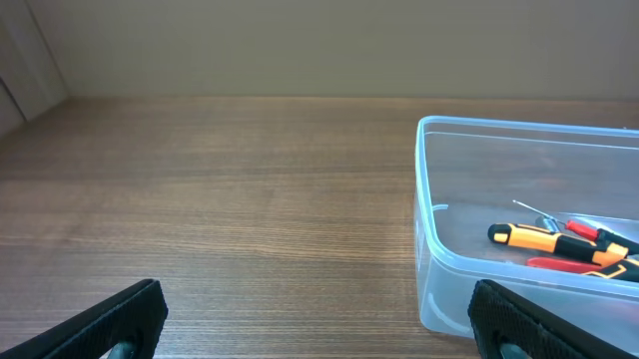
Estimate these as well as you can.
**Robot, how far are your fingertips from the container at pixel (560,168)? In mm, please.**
332mm.

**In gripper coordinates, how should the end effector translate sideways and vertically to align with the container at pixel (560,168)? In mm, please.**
Right: 240mm and down: 58mm.

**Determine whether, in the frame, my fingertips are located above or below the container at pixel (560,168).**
Below.

